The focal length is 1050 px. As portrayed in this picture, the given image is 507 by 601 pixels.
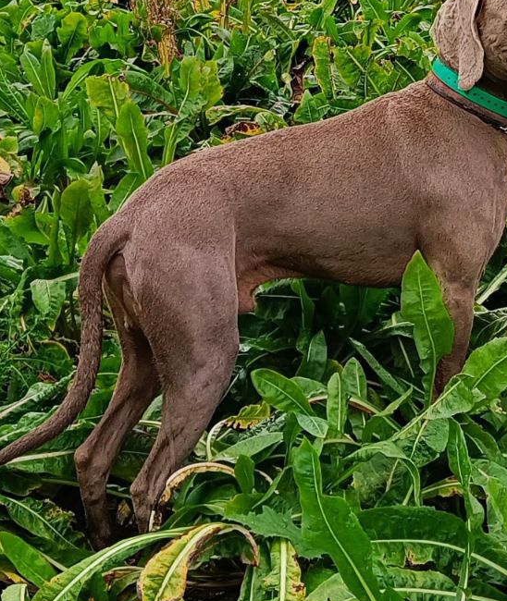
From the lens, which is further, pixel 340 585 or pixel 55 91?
pixel 55 91

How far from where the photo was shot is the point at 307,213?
3.20m

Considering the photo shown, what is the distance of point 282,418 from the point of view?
345 centimetres

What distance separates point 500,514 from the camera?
2449 millimetres

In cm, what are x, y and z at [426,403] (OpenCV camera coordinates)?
(54, 32, 325)

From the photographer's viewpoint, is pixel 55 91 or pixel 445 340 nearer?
pixel 445 340

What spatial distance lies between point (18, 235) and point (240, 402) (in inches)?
48.1

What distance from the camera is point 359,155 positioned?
330 cm

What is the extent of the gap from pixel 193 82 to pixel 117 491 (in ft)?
7.96

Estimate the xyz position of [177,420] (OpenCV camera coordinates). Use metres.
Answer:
(-0.23, 0.36, 3.12)

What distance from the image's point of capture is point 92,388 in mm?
3259

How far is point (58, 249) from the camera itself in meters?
4.13

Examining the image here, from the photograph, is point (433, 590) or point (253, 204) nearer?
point (433, 590)

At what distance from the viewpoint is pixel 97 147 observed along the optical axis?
199 inches

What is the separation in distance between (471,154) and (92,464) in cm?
155

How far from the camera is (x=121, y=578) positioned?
295 cm

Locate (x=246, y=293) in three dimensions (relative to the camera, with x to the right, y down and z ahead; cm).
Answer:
(-2, -2, 320)

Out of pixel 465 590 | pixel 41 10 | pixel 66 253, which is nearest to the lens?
pixel 465 590

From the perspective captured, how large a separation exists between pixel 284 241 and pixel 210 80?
2.28 metres

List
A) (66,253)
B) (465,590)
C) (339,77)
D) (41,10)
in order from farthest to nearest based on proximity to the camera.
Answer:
(41,10), (339,77), (66,253), (465,590)

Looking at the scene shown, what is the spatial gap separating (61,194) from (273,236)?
124 cm

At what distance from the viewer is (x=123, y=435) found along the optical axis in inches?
132

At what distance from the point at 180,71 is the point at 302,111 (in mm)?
886
